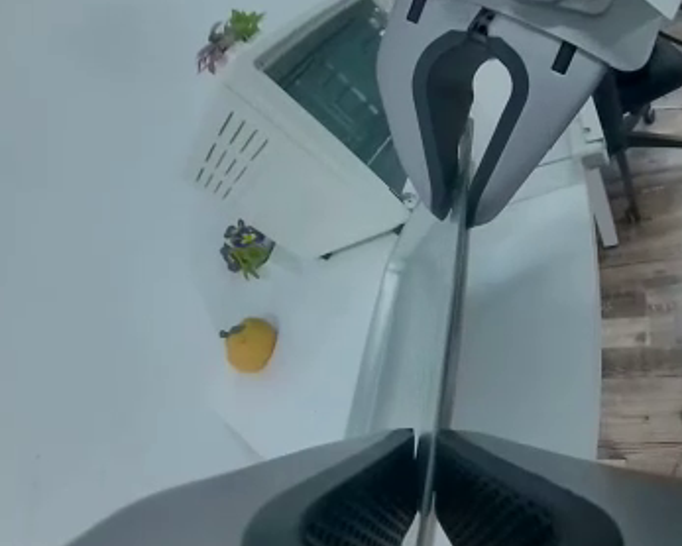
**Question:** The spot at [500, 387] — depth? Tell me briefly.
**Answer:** Looking through the camera, the spot at [500, 387] is about 6.9 inches away.

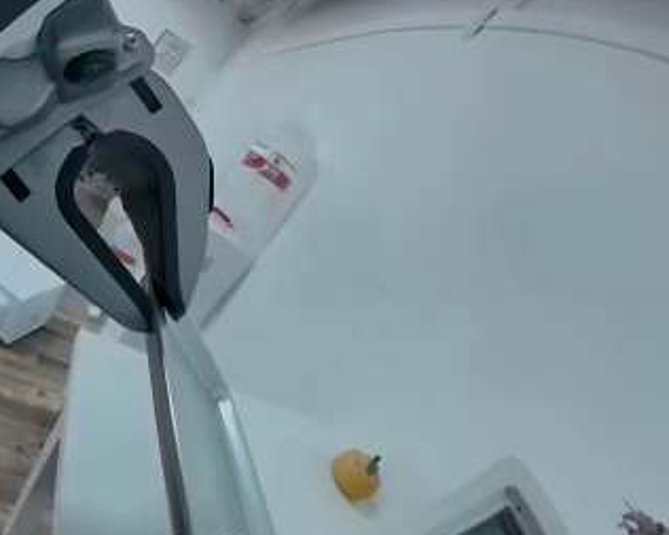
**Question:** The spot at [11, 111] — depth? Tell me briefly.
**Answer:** Looking through the camera, the spot at [11, 111] is about 3.0 inches away.

